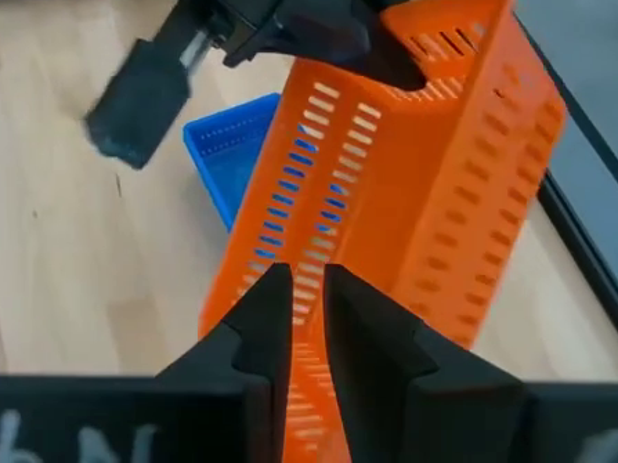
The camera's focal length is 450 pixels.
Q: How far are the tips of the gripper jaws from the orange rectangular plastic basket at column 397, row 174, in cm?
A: 11.5
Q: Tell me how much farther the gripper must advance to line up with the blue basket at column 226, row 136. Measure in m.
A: 0.404
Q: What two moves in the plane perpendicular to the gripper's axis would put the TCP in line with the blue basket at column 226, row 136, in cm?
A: 5.2 to the left, 4.0 down
